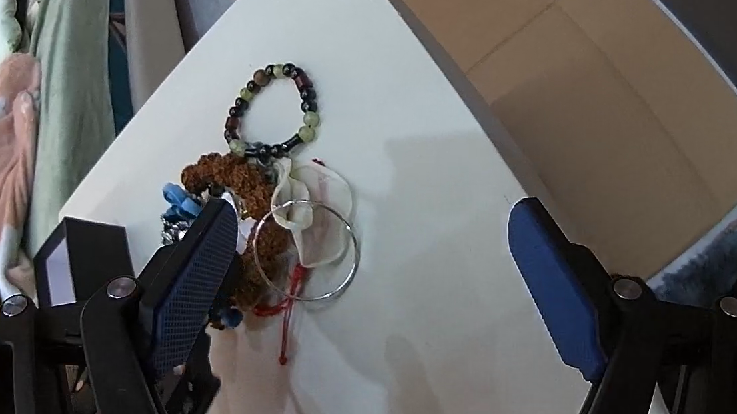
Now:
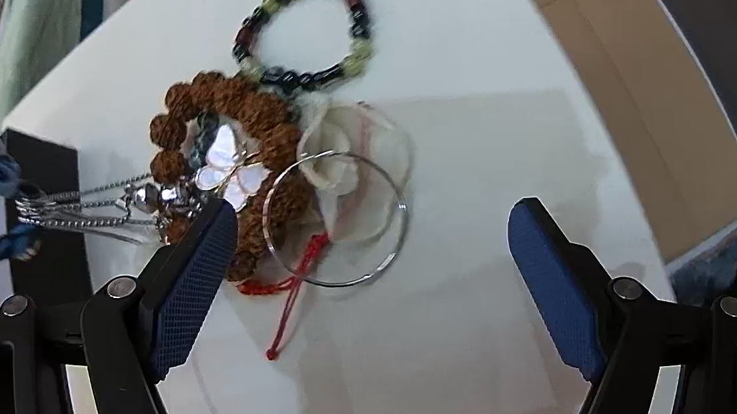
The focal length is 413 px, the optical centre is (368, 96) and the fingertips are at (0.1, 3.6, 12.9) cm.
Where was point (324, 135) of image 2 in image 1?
[292, 189]
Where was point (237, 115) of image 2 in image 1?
[229, 183]
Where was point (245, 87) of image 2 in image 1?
[233, 162]
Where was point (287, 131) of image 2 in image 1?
[262, 189]
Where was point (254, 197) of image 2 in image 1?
[248, 241]
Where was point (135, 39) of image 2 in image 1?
[157, 133]
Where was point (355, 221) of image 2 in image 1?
[322, 250]
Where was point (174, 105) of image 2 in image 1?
[188, 182]
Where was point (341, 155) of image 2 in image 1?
[302, 202]
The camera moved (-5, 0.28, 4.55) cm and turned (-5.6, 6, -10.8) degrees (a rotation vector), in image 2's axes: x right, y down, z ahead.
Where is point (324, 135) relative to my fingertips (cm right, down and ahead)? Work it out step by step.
Same point in image 1: (292, 189)
Lens distortion: small
With the camera's turn undone = (292, 189) rotated by (5.6, -6, 10.8) degrees = (235, 129)
Shift in x = 235 - 324 = -89 px
Pixels from centre = 235 - 368 = -133 px
Depth = (focal length * move right - pixels from centre * move ahead) / shift = (413 * (-5) - (-133) * 4.55) / (-89) = (-2065 - (-605.15)) / (-89) = -1459.85 / (-89) = 16.4 cm
Right of the camera = (x - centre x) * depth / focal length = (324 - 368) * 16.4 / 413 = -1.7 cm
Down from the camera = (y - centre y) * depth / focal length = (135 - 96) * 16.4 / 413 = 1.5 cm
From the fingertips = (right, down, depth) - fingertips = (-1.7, 1.5, 16.4) - (0.1, 3.6, 12.9) = (-1.8, -2.1, 3.5) cm
Between the fingers? no
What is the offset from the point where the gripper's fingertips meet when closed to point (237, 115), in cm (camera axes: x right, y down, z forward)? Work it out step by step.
Same point in image 1: (229, 183)
Lens distortion: too large to triangulate
Estimated depth ≈ 16.2 cm
Right of the camera ≈ -5.3 cm
Down from the camera ≈ 0.8 cm
From the fingertips = (right, down, depth) - fingertips = (-5.3, 0.8, 16.2) - (0.1, 3.6, 12.9) = (-5.4, -2.8, 3.3) cm
Between the fingers? no
